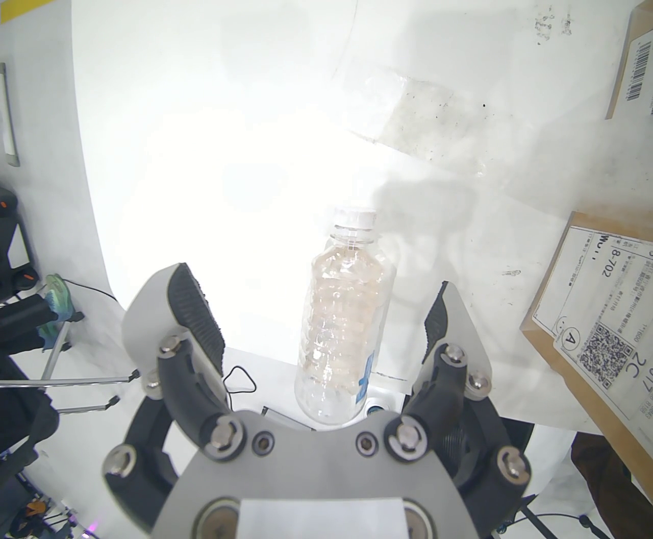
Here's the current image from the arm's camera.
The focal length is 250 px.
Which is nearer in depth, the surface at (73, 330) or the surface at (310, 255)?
surface at (310, 255)
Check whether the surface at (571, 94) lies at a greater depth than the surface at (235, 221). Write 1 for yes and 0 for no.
0
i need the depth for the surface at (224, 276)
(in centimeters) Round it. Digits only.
26
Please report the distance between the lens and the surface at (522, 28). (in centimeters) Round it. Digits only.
13
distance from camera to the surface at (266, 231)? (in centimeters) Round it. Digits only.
23
